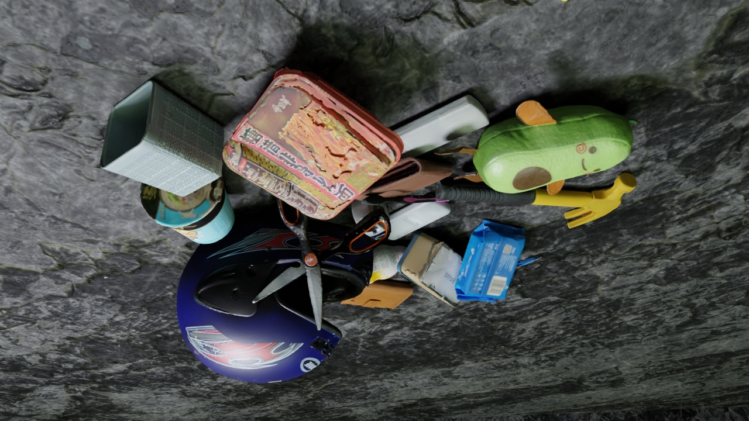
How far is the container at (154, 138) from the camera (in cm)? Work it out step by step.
Edge pixels: (108, 118), (222, 158)
True size parallel to the image plane: about 14.5 cm
Size in the image = sqrt((222 - 108)^2 + (158 - 118)^2) = 121 px
Focal length: about 540 px
Depth = focal length * true size / size in the image = 540 * 14.5 / 121 = 64.7 cm
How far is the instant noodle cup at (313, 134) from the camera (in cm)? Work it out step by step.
Edge pixels: (257, 100), (375, 182)
True size parallel to the image plane: about 17.0 cm
Size in the image = sqrt((375 - 257)^2 + (182 - 100)^2) = 144 px
Depth = focal length * true size / size in the image = 540 * 17.0 / 144 = 63.8 cm
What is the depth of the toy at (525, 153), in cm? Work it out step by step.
Edge pixels: (440, 153), (608, 169)
True size parallel to the image plane: about 21.7 cm
Size in the image = sqrt((608 - 440)^2 + (169 - 153)^2) = 169 px
Depth = focal length * true size / size in the image = 540 * 21.7 / 169 = 69.3 cm
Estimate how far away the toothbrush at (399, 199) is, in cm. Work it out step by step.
Edge pixels: (360, 201), (447, 200)
True size parallel to the image plane: about 12.8 cm
Size in the image = sqrt((447 - 360)^2 + (201 - 200)^2) = 87 px
Depth = focal length * true size / size in the image = 540 * 12.8 / 87 = 79.4 cm
